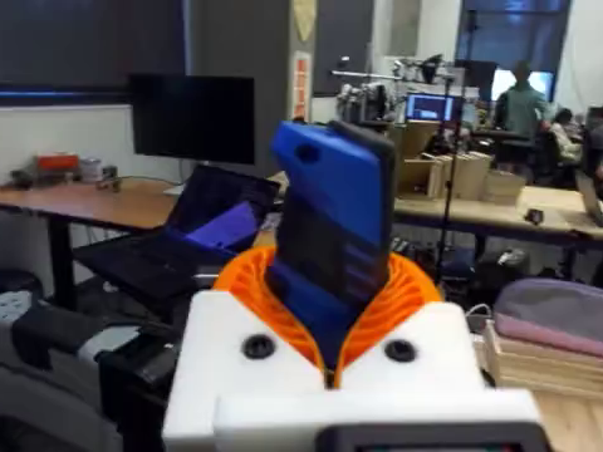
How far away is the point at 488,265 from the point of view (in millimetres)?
2715

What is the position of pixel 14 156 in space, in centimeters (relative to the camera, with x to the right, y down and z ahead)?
(-125.1, -30.6, 205.2)

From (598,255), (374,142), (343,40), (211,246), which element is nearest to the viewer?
(374,142)

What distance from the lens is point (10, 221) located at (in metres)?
2.12

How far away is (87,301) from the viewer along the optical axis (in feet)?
8.06

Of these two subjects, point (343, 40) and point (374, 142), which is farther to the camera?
point (343, 40)

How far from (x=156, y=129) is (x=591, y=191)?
210.8 cm

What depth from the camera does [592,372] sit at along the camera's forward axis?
0.71 meters

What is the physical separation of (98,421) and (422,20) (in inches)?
255.84

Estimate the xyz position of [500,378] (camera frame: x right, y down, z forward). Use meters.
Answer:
(0.320, 0.246, 0.730)

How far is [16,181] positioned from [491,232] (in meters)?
2.10

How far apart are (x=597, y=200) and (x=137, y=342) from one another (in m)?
2.40

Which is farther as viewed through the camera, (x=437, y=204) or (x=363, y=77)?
(x=363, y=77)

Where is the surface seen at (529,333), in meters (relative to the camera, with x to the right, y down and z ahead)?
(0.374, 0.176, 0.742)

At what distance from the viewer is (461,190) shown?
236.1 centimetres

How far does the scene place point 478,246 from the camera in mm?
3071

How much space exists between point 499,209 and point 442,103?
1594 millimetres

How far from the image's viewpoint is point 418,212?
215.6 cm

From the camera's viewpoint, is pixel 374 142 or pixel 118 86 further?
pixel 118 86

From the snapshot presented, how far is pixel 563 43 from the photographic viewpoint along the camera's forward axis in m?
5.43

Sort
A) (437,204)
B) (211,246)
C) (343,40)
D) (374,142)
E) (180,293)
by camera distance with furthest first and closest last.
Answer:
(343,40), (437,204), (211,246), (180,293), (374,142)

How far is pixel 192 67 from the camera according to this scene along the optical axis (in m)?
3.33

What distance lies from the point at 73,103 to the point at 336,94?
10.604 feet
